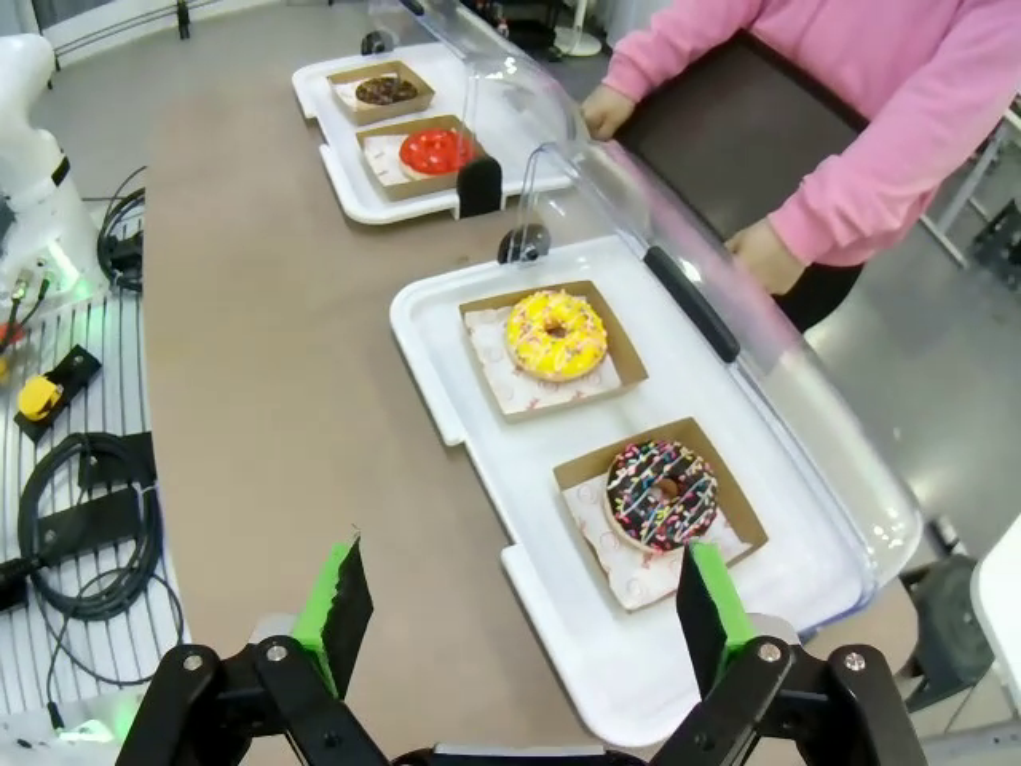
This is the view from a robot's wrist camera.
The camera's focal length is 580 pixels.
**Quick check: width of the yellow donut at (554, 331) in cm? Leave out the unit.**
9

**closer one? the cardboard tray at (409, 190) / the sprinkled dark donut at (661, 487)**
sprinkled dark donut

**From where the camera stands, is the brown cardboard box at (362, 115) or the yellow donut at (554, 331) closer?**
yellow donut

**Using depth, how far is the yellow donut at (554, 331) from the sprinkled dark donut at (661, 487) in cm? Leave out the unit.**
18

